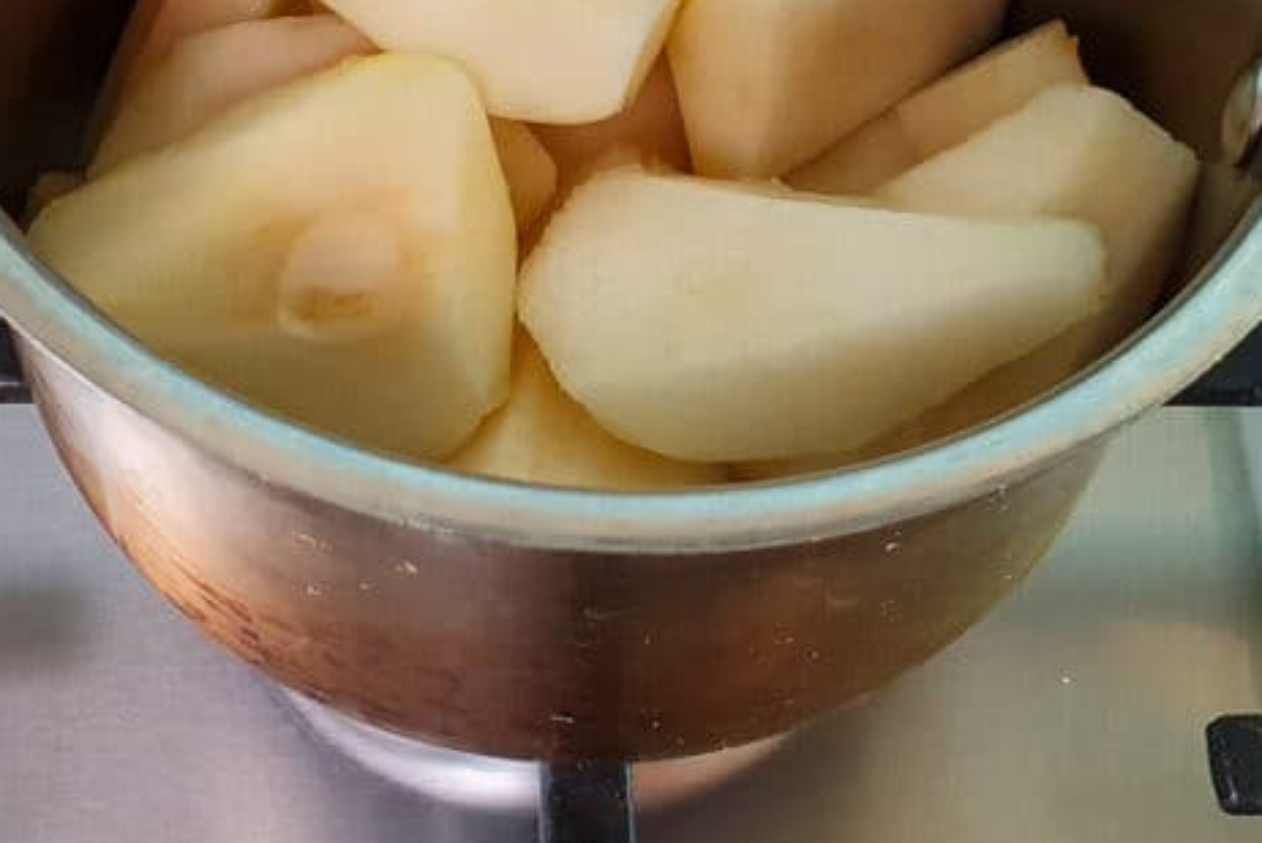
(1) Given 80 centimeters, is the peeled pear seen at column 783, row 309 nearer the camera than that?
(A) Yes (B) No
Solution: A
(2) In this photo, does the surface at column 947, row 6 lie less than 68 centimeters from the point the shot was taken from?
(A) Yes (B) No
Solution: A
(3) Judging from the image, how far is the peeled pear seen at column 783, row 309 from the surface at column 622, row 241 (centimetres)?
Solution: 1.9 centimeters
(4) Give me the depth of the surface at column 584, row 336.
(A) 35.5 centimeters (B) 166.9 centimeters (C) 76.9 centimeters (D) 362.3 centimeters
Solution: A
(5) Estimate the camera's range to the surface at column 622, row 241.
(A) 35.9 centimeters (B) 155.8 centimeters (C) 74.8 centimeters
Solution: A
